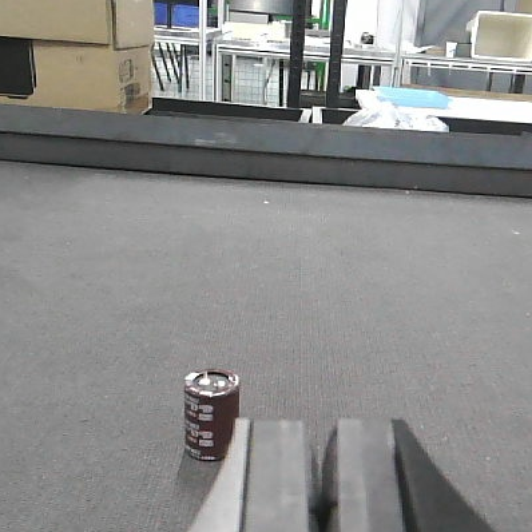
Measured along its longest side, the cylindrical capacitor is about 52 millimeters.
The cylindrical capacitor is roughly 31 millimeters across.
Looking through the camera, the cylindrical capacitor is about 365 millimeters away.
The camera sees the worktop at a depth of 566 millimeters.
